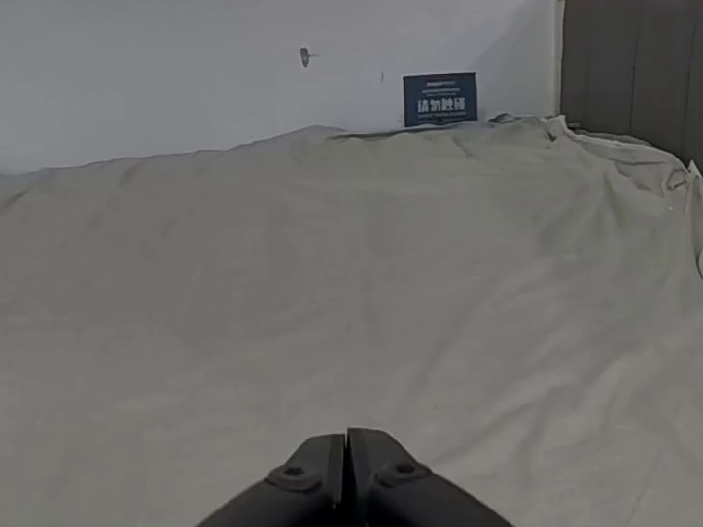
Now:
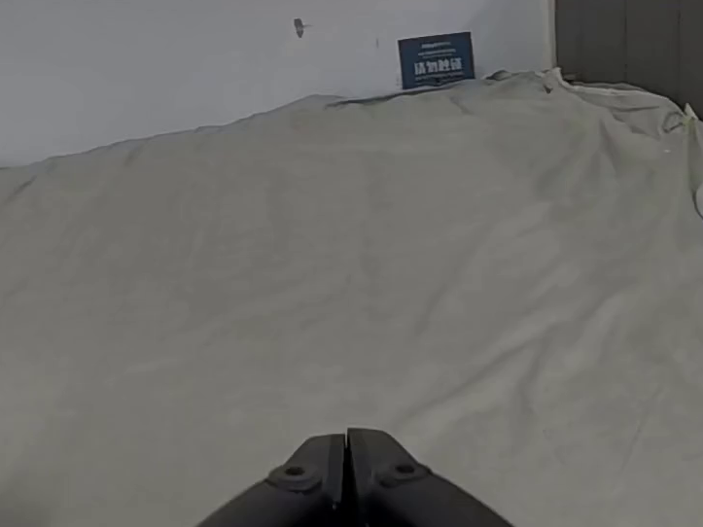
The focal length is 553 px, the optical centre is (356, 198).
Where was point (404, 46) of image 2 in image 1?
[408, 82]
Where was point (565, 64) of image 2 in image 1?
[569, 112]
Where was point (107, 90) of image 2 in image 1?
[107, 105]
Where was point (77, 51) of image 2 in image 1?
[80, 63]
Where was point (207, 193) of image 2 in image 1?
[205, 222]
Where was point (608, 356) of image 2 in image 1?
[609, 421]
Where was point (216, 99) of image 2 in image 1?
[216, 123]
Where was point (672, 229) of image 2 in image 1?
[675, 292]
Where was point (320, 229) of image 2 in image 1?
[320, 271]
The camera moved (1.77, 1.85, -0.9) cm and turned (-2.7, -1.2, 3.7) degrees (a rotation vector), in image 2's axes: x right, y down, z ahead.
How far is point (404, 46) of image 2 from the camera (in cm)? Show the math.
Match in image 1: (408, 82)
Lens distortion: small
Corrected for the turn = (408, 82) rotated by (2.7, 1.2, -3.7) degrees = (412, 51)
Disparity in x = 412 - 404 = 8 px, too small to triangulate
Depth by eye ≈ 125.3 cm
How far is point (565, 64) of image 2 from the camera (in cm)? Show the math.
Match in image 1: (569, 112)
Lens distortion: too large to triangulate
Depth by eye ≈ 113.5 cm
